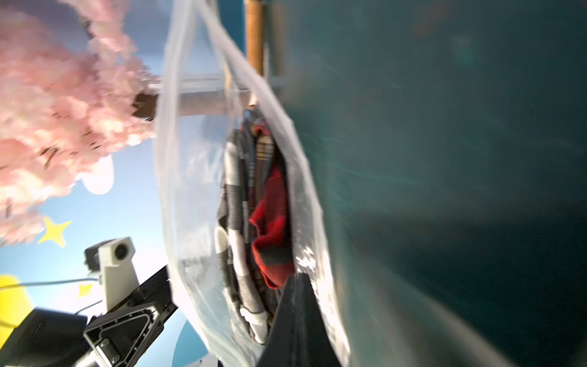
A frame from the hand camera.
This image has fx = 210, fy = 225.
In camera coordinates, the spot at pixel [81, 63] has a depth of 16 in.
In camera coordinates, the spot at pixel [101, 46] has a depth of 14 in.
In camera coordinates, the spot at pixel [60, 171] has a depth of 15 in.
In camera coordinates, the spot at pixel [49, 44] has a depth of 15 in.
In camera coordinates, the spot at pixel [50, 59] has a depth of 14 in.
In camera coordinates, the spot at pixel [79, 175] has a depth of 16 in.
